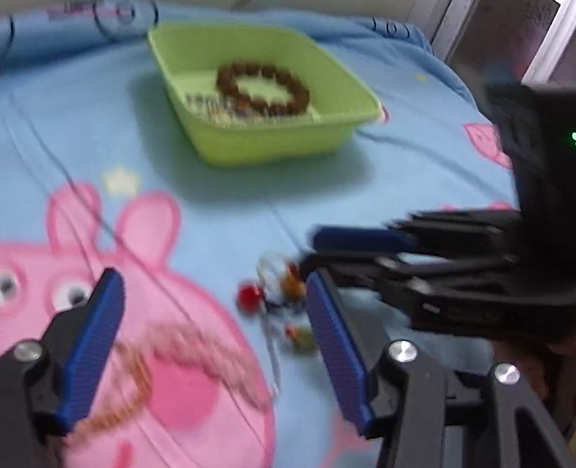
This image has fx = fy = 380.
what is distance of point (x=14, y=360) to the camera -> Maybe 2.5 inches.
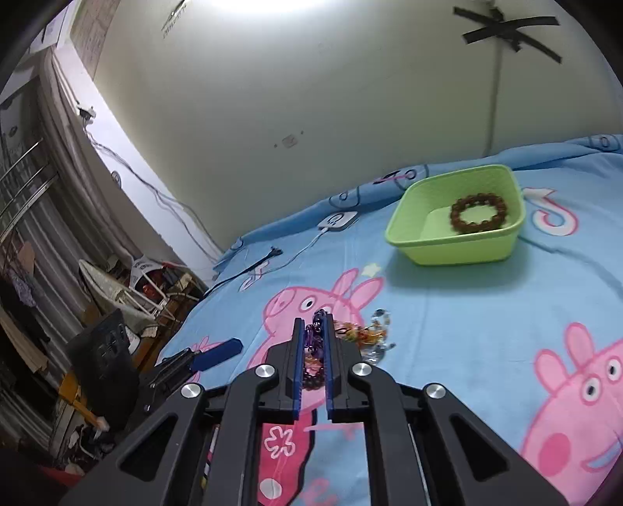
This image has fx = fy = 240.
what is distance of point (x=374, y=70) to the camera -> Maybe 11.6 inches.
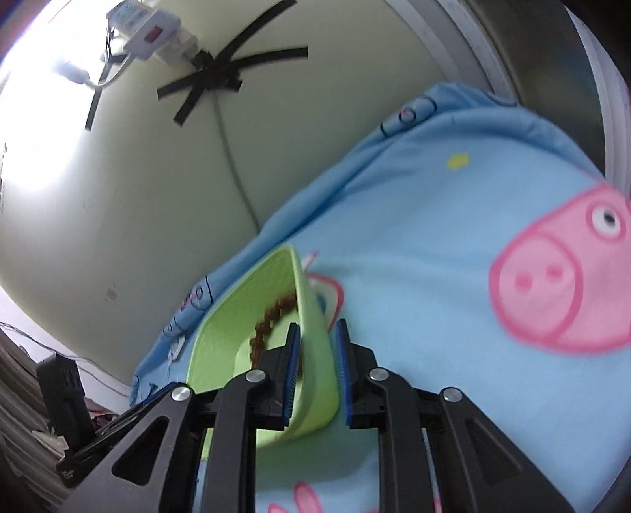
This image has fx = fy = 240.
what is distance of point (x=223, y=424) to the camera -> Maybe 2.1 inches.
